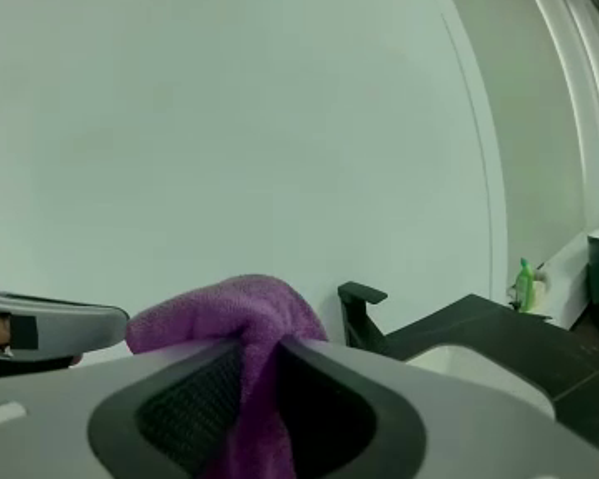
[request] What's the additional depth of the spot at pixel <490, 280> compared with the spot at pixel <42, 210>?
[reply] 34.6 centimetres.
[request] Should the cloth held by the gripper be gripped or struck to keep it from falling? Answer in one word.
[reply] Gripped
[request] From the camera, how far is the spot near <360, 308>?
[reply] 52.0 centimetres.
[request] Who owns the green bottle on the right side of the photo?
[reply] The photo can't show who owns the green bottle.
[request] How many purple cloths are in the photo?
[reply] There is one purple cloth.
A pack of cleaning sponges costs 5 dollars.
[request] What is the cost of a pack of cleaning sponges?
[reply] 5 dollars
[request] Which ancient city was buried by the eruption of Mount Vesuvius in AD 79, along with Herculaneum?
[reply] Pompeii
